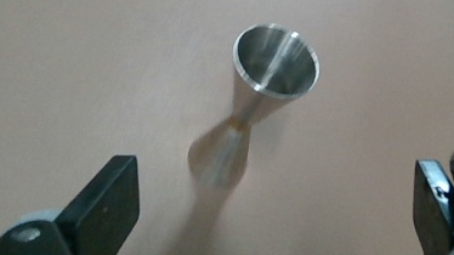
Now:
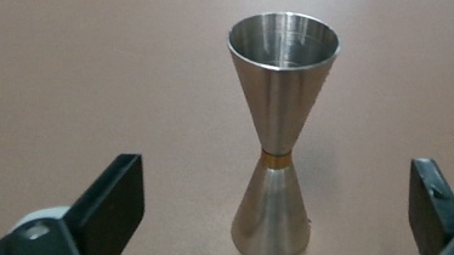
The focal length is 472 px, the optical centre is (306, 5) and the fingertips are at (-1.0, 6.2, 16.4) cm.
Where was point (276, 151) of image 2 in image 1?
[241, 120]
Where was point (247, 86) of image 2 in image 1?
[236, 84]
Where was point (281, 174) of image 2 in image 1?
[238, 136]
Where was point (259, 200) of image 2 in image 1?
[216, 143]
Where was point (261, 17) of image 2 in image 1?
[270, 29]
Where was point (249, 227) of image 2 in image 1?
[202, 157]
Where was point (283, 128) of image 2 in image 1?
[251, 115]
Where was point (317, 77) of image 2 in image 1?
[285, 101]
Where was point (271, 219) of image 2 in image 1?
[219, 160]
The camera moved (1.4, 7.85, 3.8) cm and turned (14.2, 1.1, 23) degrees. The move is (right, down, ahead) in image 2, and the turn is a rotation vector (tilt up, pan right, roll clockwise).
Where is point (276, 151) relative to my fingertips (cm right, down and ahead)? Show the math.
Same point in image 1: (241, 120)
Lens distortion: small
With the camera's turn undone = (241, 120) rotated by (-14.2, -1.1, -23) degrees = (305, 273)
Shift in y = 273 - 151 = 122 px
Pixels from centre = 273 - 5 = 268 px
Depth = (focal length * move down - pixels from centre * move ahead) / shift = (472 * 7.85 - 268 * 3.8) / 122 = (3705.2 - 1018.4) / 122 = 2686.8 / 122 = 22.0 cm
Right of the camera = (x - centre x) * depth / focal length = (276 - 306) * 22.0 / 472 = -1.4 cm
Down from the camera = (y - centre y) * depth / focal length = (151 - 5) * 22.0 / 472 = 6.8 cm
Offset = (right, down, depth) - fingertips = (-1.4, 6.8, 22.0) - (-1.0, 6.2, 16.4) = (-0.4, 0.6, 5.6) cm
Between the fingers? no
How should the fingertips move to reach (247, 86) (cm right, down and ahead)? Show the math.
Same point in image 1: (236, 84)
Lens distortion: small
With the camera's turn undone = (236, 84) rotated by (-14.2, -1.1, -23) degrees = (285, 235)
Shift in y = 235 - 86 = 149 px
Pixels from centre = 235 - 5 = 230 px
Depth = (focal length * move down - pixels from centre * move ahead) / shift = (472 * 7.85 - 230 * 3.8) / 149 = (3705.2 - 874) / 149 = 2831.2 / 149 = 19.0 cm
Right of the camera = (x - centre x) * depth / focal length = (247 - 306) * 19.0 / 472 = -2.4 cm
Down from the camera = (y - centre y) * depth / focal length = (86 - 5) * 19.0 / 472 = 3.3 cm
Offset = (right, down, depth) - fingertips = (-2.4, 3.3, 19.0) - (-1.0, 6.2, 16.4) = (-1.4, -2.9, 2.6) cm
Between the fingers? no
